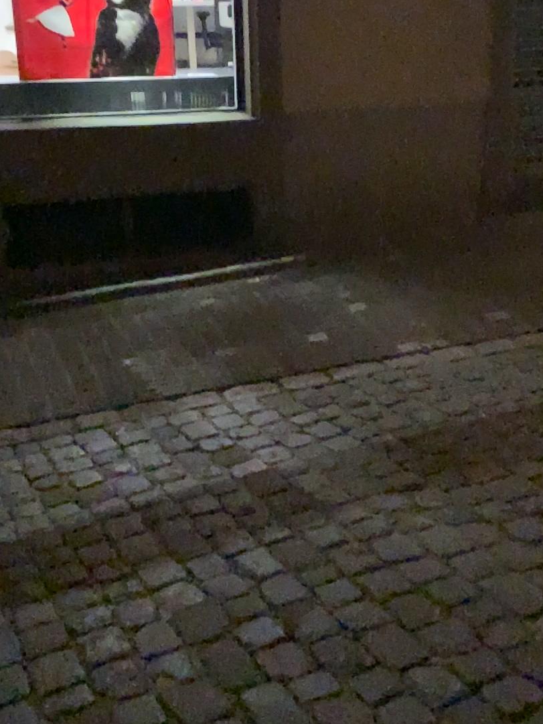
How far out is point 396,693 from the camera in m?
2.36

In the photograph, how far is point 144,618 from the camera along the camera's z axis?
110 inches

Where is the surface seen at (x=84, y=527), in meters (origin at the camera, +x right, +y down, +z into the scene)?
(-0.59, 0.52, 3.39)

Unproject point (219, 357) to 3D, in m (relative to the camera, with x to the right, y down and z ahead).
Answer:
(-0.24, -0.02, 4.91)

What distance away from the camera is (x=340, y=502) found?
133 inches

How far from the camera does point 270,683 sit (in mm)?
2453

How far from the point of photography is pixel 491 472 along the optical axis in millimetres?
3486

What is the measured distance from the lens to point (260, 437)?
3.98 metres

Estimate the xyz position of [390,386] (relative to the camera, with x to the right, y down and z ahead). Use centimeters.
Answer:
(49, 10, 438)

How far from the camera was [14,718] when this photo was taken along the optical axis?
2419 millimetres

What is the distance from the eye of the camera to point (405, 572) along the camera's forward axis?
2.89 metres

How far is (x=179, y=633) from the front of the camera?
2.71 m
